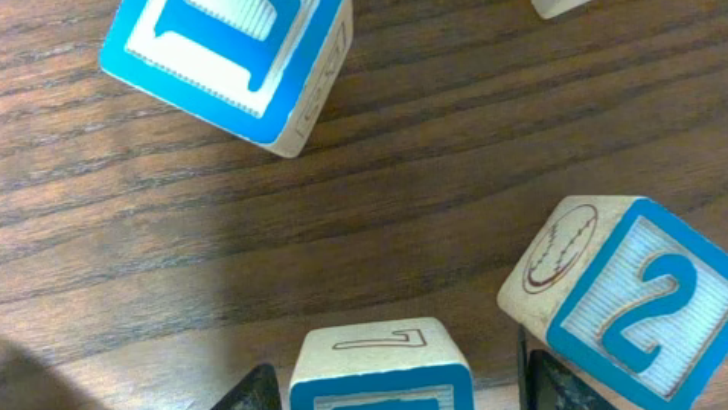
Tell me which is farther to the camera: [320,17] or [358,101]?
[358,101]

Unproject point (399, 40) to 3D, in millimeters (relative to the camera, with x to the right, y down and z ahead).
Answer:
(8, -36, 110)

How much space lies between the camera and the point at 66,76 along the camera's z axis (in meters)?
0.108

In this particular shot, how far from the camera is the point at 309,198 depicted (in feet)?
0.360

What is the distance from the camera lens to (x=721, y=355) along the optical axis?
81 millimetres

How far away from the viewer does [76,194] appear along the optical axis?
0.357 ft

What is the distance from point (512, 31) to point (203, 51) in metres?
0.068

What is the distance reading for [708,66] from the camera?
0.366ft

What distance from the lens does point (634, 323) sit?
8.0cm

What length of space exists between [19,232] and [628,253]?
0.121 m

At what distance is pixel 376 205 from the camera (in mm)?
110

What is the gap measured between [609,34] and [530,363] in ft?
0.251

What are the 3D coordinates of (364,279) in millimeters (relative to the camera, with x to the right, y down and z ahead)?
(0, 17, 110)

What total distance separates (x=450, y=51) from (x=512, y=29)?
15 mm

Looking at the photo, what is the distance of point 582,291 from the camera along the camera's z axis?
8.0cm

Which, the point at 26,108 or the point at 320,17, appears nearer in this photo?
the point at 320,17

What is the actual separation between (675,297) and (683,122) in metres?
0.052

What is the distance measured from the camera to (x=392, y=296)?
4.35 inches

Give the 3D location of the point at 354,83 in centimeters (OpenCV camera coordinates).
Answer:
(-0.2, -2.7, 11.0)

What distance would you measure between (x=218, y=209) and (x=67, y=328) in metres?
0.042

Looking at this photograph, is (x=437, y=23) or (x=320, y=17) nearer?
(x=320, y=17)
